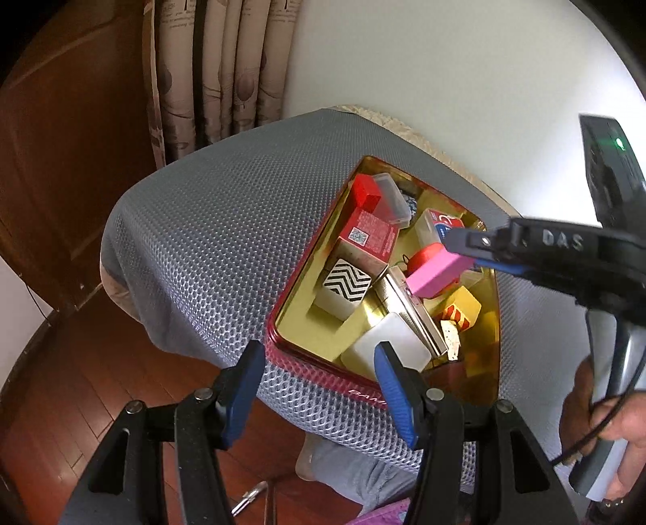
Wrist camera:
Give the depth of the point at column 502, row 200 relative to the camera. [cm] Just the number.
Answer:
43.3
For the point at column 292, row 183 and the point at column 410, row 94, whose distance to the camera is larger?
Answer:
point at column 410, row 94
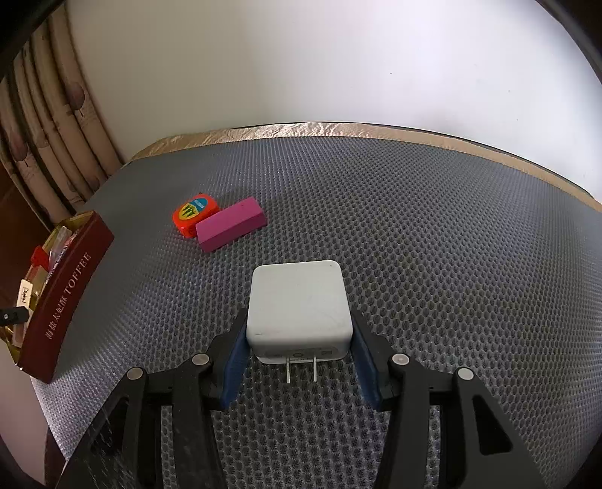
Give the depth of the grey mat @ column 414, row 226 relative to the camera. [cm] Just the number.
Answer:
16.8
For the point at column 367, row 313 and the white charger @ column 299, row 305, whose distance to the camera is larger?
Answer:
point at column 367, row 313
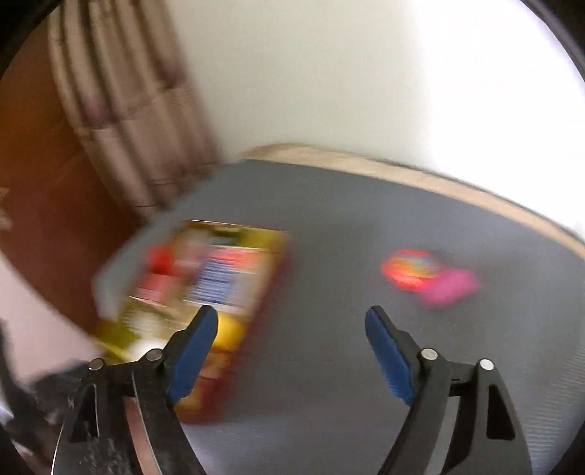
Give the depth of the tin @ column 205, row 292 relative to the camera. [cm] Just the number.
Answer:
22.7
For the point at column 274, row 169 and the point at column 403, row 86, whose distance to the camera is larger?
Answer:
point at column 274, row 169
